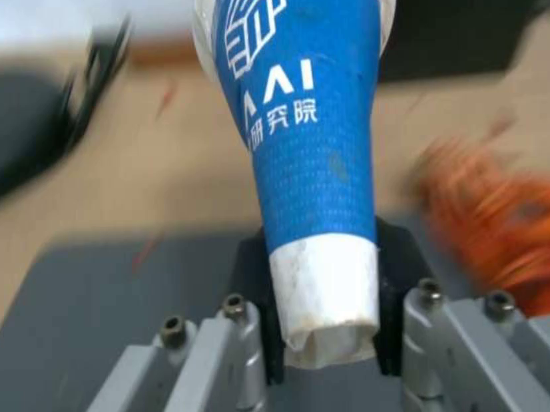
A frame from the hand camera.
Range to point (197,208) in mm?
270
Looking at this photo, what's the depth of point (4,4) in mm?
374
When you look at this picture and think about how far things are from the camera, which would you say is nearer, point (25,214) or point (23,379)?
point (23,379)
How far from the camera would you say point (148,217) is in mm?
271
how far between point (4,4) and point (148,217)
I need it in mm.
283
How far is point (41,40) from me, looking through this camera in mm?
393
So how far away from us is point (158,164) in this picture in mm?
310
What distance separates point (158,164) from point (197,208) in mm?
68
